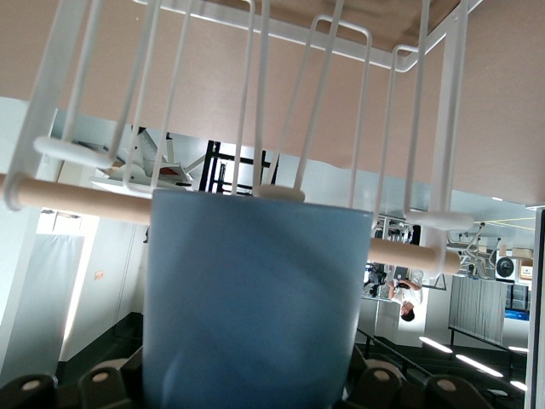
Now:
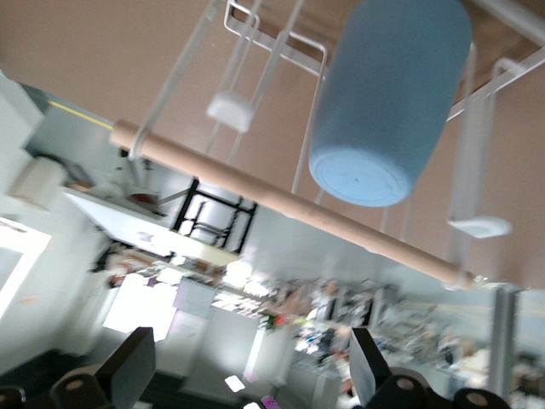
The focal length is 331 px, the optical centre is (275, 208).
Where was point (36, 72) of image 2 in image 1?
out of view
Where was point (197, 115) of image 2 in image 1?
[161, 95]
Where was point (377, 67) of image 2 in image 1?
moved
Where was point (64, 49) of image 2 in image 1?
[0, 56]
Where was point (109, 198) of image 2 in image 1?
[133, 178]
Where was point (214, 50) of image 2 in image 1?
[138, 26]
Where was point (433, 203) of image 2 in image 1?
hidden
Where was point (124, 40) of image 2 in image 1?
[47, 34]
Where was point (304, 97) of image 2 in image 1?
[256, 56]
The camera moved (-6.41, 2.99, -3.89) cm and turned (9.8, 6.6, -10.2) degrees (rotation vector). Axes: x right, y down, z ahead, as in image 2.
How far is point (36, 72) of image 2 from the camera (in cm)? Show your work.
Match in image 1: out of view, so can't triangulate
Depth by eye ≈ 48.4 cm
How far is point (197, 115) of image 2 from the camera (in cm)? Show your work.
Match in image 1: (161, 95)
Lens distortion: small
Without the rotation = (161, 95) rotated by (-9.8, -6.6, 10.2) degrees = (140, 130)
Disparity in x = 140 - 197 = -57 px
Pixels from centre = 140 - 275 = -135 px
Depth = (focal length · move right - pixels from centre · move ahead) / disparity = (331 · (-6.41) - (-135) · (-3.89)) / (-57) = (-2121.71 - 525.15) / (-57) = -2646.86 / (-57) = 46.4 cm
